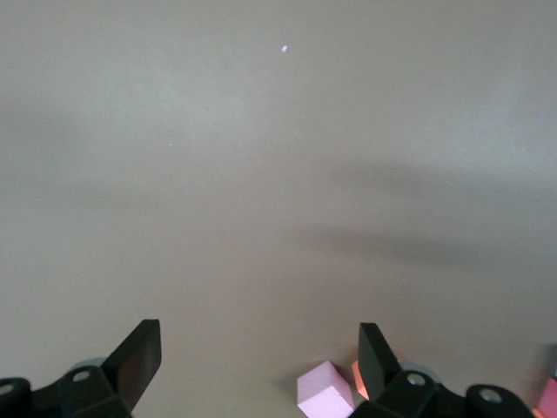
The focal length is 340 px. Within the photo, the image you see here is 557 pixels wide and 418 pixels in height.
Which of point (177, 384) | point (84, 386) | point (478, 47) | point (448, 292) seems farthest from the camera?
point (177, 384)

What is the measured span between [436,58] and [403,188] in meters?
0.18

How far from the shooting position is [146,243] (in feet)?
1.71

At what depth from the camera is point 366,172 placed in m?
0.48

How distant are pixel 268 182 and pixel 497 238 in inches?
13.63

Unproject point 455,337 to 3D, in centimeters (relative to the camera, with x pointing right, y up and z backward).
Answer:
(27.5, -19.7, -52.9)

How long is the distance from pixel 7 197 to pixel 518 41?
763mm

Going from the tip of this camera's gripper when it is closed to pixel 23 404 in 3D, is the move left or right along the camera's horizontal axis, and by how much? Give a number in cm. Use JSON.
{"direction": "left", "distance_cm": 6.3}

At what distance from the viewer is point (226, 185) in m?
0.50

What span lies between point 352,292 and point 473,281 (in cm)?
18.1

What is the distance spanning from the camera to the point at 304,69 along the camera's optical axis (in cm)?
45.6

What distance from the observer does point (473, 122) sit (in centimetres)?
46.0

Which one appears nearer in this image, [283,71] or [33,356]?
[283,71]

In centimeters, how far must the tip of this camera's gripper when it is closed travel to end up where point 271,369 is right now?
44.1

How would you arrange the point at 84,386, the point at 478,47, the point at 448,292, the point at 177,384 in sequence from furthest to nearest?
1. the point at 177,384
2. the point at 448,292
3. the point at 478,47
4. the point at 84,386

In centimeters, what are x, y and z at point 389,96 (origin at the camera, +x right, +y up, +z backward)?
(14.8, 15.9, -45.8)

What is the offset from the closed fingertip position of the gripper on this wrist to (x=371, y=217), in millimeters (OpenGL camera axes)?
(142, 56, -331)

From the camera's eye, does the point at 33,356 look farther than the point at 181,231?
Yes

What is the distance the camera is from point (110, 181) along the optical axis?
0.50 meters

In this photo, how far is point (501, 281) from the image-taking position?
1.659 ft

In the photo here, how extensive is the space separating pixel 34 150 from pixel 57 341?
32.0 cm

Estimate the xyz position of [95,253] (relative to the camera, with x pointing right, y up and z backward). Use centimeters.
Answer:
(-29.4, -6.5, -53.0)

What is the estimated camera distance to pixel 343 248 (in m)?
0.51

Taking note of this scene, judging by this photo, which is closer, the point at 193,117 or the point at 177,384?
the point at 193,117

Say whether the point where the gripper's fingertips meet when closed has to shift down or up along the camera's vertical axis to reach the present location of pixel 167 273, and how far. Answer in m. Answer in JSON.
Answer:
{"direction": "down", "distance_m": 0.033}

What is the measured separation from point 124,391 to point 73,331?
0.55 m

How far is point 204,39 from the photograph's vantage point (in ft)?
1.49
